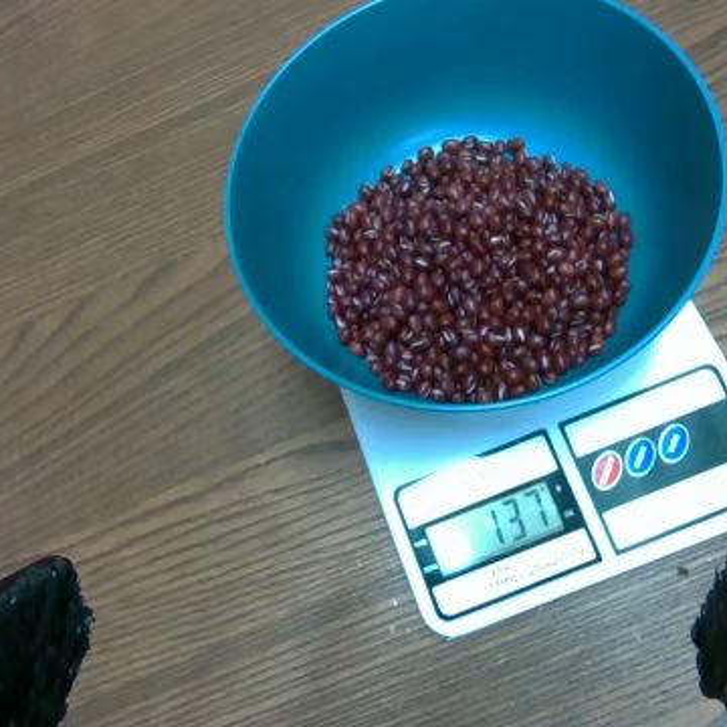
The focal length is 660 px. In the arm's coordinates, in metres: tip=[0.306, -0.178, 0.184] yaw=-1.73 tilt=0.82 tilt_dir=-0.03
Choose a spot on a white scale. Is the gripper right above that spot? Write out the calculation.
White scale: pixel (546, 493)
Where the gripper would land: (465, 606)
Offset right in the picture ~ 0.034 m
Offset up in the picture ~ 0.043 m
Picture right, in the arm's axes = (cos(yaw), sin(yaw)) = (cos(-1.73), sin(-1.73)) = (-0.159, -0.987)
Picture up, in the arm's axes = (-sin(yaw), cos(yaw)) = (0.987, -0.159)
Move = offset right * picture right + offset up * picture up = 0.034 * (-0.159, -0.987) + 0.043 * (0.987, -0.159) = (0.037, -0.040) m
Target = tip + move = (0.306, -0.178) + (0.037, -0.040) = (0.343, -0.218) m
Length of the move = sqrt(0.037**2 + (-0.040)**2) = 0.054 m
Lined up (within 0.02 m)? 0.054 >= 0.02, so no
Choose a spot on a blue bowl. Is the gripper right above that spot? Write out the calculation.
Blue bowl: pixel (558, 71)
Where the gripper would land: (465, 606)
Offset right in the picture ~ 0.046 m
Offset up in the picture ~ 0.201 m
Picture right, in the arm's axes = (cos(yaw), sin(yaw)) = (cos(-1.73), sin(-1.73)) = (-0.159, -0.987)
Picture up, in the arm's axes = (-sin(yaw), cos(yaw)) = (0.987, -0.159)
Move = offset right * picture right + offset up * picture up = 0.046 * (-0.159, -0.987) + 0.201 * (0.987, -0.159) = (0.191, -0.077) m
Target = tip + move = (0.306, -0.178) + (0.191, -0.077) = (0.497, -0.255) m
Length of the move = sqrt(0.191**2 + (-0.077)**2) = 0.206 m
Lined up (within 0.02 m)? 0.206 >= 0.02, so no
